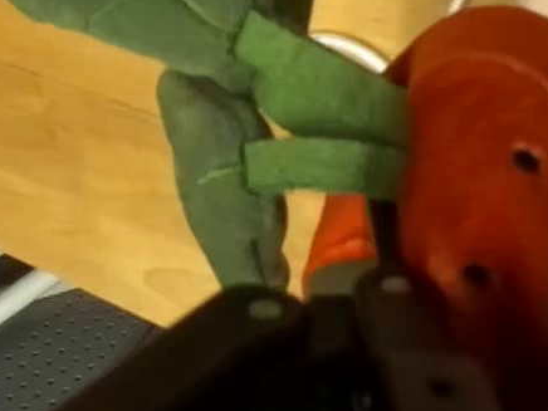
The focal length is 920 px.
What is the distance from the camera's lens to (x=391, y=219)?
0.153 m

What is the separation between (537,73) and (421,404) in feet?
0.235

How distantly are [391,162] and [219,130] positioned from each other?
30 mm

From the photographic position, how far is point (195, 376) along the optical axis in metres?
0.108

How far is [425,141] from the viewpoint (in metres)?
0.148

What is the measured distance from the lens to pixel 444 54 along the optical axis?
159 millimetres

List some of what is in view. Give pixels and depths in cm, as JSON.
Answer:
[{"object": "soft red-orange toy", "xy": [522, 130], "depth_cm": 14.1}]

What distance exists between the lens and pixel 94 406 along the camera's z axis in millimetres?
103

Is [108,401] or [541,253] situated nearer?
[108,401]

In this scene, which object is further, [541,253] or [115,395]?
[541,253]

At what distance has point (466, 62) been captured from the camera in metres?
0.153

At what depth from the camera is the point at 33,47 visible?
510mm

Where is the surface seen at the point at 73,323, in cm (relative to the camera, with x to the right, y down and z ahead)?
(-28.4, 16.5, 132.6)

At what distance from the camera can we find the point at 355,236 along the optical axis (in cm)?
16.1

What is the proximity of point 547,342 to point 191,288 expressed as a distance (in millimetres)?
421

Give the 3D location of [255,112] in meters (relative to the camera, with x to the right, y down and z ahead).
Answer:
(-0.003, -0.016, 0.161)

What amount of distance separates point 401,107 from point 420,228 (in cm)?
2.8

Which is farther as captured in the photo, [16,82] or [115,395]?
[16,82]
